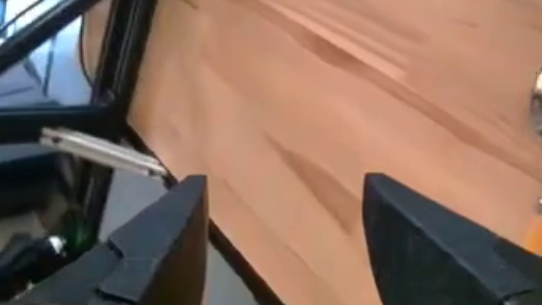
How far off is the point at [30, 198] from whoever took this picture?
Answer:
2742 millimeters.
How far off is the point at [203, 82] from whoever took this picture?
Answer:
538 millimeters.
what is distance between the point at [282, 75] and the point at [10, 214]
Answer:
2642 millimeters.
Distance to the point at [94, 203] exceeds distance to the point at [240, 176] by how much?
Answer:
222 millimeters.
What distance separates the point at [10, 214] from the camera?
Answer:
2668 millimeters.
